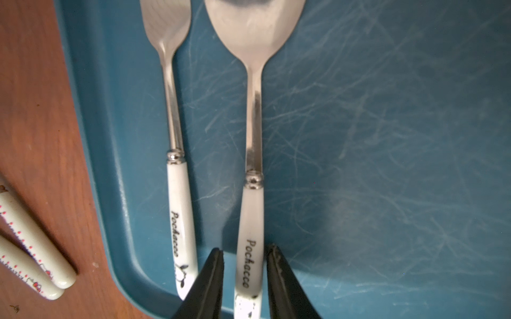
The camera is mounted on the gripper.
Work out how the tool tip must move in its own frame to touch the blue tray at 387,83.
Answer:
right: 5.4 cm, then up: 8.0 cm, then forward: 1.2 cm
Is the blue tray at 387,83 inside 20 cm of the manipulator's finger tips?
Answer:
yes
